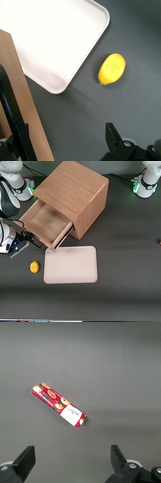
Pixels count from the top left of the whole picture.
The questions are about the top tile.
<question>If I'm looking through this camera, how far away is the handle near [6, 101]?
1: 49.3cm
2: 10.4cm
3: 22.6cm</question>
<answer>2: 10.4cm</answer>
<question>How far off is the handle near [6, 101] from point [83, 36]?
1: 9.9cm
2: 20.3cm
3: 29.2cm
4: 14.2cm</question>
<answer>3: 29.2cm</answer>
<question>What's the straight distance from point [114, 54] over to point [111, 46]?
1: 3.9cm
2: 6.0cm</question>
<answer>1: 3.9cm</answer>
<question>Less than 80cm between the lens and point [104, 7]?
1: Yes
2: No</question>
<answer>1: Yes</answer>
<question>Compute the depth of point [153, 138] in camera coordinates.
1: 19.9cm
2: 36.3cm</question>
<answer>2: 36.3cm</answer>
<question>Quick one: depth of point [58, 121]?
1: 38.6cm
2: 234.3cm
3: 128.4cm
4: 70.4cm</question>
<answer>1: 38.6cm</answer>
